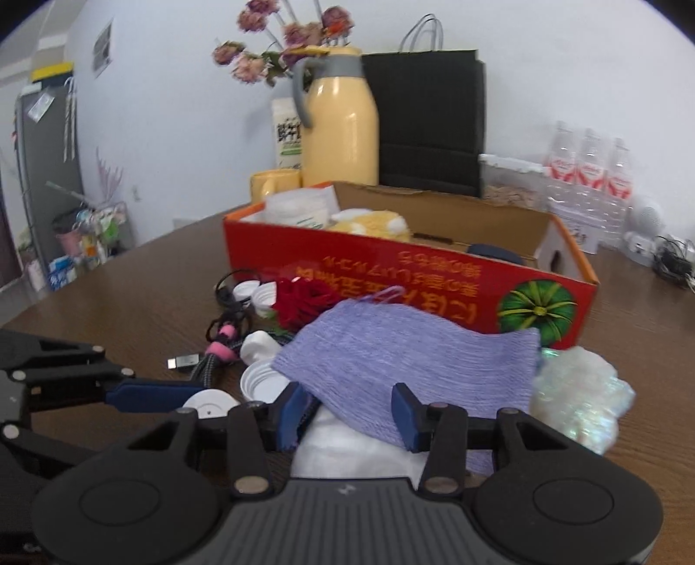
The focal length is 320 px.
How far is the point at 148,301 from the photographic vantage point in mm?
301

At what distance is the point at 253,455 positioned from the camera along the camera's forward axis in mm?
66

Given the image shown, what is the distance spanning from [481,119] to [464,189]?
141 mm

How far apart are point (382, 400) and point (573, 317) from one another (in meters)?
0.15

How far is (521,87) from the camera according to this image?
457 millimetres

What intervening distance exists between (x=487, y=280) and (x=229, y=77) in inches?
40.92

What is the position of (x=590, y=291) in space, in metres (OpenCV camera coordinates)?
(0.165, -0.015, 0.174)

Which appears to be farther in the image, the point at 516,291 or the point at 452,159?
the point at 452,159

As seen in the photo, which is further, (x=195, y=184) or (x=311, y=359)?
(x=195, y=184)

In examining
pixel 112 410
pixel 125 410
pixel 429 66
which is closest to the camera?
pixel 125 410

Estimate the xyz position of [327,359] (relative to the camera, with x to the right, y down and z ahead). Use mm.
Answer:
(-11, 26, 181)

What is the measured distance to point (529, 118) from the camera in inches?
19.01

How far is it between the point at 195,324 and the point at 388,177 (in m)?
0.49

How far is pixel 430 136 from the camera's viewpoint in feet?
1.70

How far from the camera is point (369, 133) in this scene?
0.48 metres

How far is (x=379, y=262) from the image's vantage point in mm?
238

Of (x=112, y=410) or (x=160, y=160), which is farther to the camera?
(x=160, y=160)

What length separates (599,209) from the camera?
1.469 feet

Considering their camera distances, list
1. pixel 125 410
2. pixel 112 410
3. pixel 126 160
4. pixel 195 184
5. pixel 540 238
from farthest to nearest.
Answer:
pixel 126 160, pixel 195 184, pixel 540 238, pixel 112 410, pixel 125 410

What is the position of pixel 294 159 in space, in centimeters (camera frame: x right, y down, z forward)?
(-11.3, -32.7, 62.4)

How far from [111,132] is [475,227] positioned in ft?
6.48

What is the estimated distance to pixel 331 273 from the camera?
0.864 feet

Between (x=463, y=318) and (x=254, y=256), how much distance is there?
193mm
